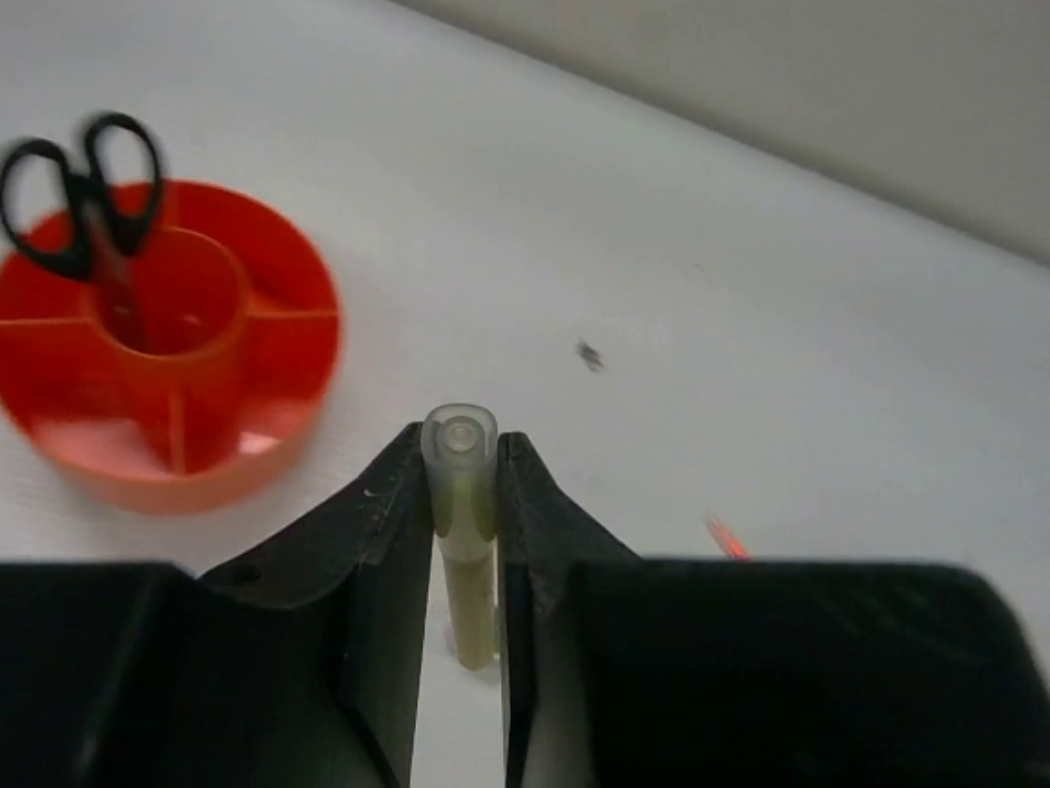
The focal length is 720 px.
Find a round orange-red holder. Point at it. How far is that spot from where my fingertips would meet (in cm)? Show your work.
Where the fingertips would meet: at (463, 442), depth ≈ 14.9 cm
Round orange-red holder: at (179, 424), depth ≈ 29.2 cm
Forward = object depth − fingertip depth = 29.2 − 14.9 = 14.3 cm
Right of the fingertips ≈ -12.2 cm
Down from the fingertips ≈ 0.9 cm
Straight-line distance = √(forward² + right² + down²) = √(14.3² + (-12.2)² + 0.9²) = 18.8 cm
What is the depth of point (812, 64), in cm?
55.8
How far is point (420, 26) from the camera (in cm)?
56.6
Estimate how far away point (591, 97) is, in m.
0.59
